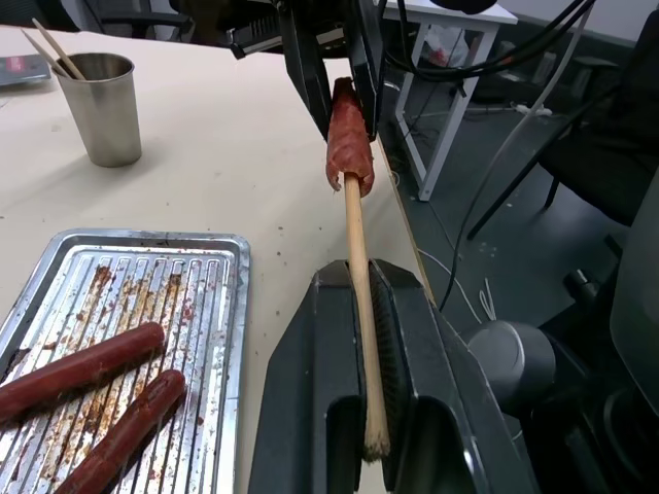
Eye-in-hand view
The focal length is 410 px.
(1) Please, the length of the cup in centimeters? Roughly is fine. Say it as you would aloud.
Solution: ten centimetres
